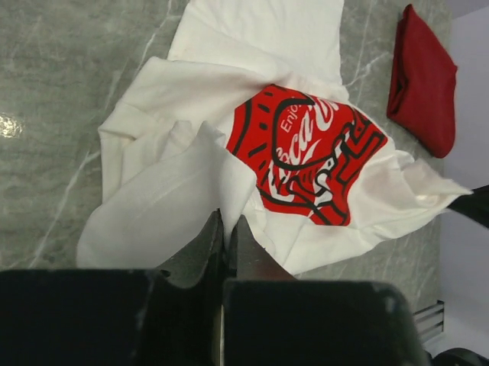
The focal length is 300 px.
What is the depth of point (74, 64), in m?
0.220
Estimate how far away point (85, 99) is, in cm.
22.5
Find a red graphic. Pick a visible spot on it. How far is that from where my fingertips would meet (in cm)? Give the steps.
Where the fingertips would meet: pixel (231, 220), depth ≈ 14.9 cm
Red graphic: pixel (308, 145), depth ≈ 35.0 cm
Ahead = object depth - fingertip depth = 35.0 - 14.9 = 20.1 cm
Right of the fingertips ≈ 8.2 cm
Down from the fingertips ≈ -6.4 cm
Distance = √(ahead² + right² + down²) = √(20.1² + 8.2² + (-6.4)²) = 22.6 cm
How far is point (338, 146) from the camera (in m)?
0.397
